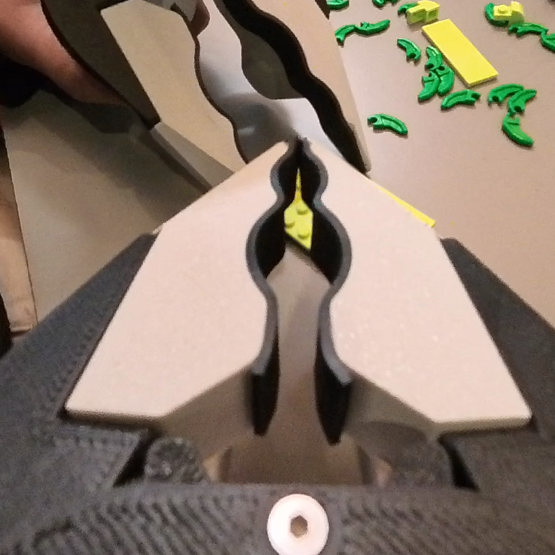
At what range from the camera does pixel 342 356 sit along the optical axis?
7.5cm

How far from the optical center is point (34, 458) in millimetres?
66

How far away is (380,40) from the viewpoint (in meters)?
0.24

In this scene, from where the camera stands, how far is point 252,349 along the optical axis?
0.08 metres

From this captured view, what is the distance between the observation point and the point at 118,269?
0.294ft

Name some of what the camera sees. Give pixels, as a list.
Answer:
- lime assembly [298,218]
